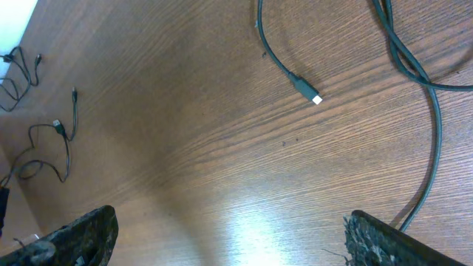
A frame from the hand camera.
From the wrist cam's point of view, where is the plug at pixel [306, 89] relative to the gripper's aim, horizontally and vertically? Use centimetres. Use signs: + is right and up.
6.9, 1.3
Distance the end effector must still advance to come level with the plug at pixel [306, 89]? Use centimetres.
15.9
